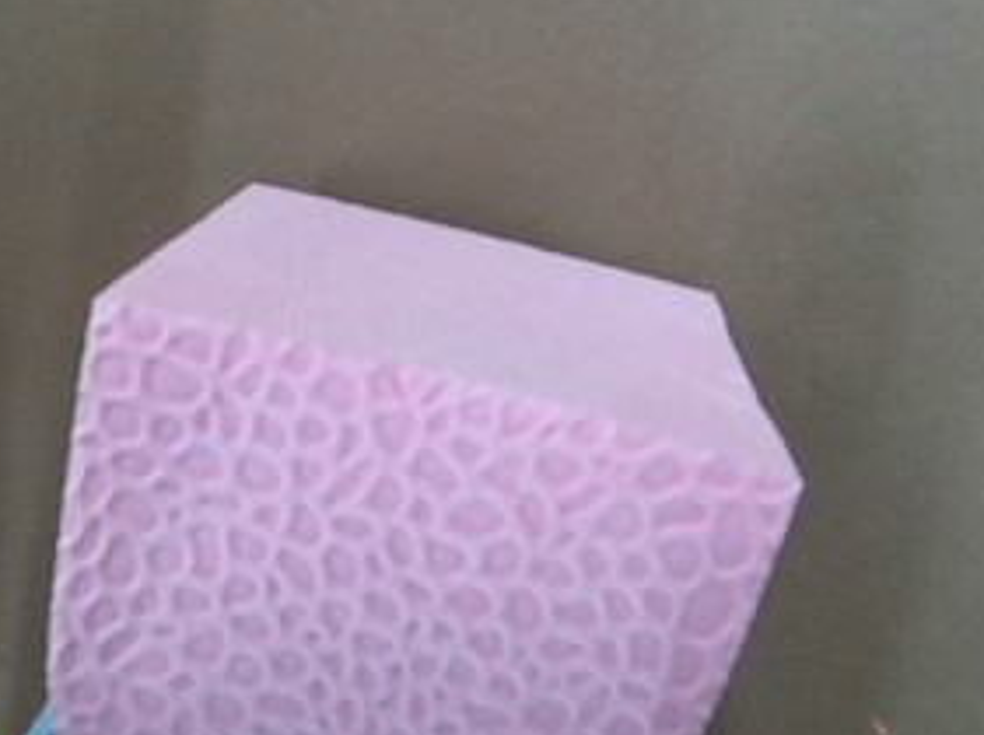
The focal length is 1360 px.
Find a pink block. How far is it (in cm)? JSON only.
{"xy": [428, 498], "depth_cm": 11.6}
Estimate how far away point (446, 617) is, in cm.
11.9
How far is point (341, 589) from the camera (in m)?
0.119
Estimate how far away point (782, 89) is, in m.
0.172
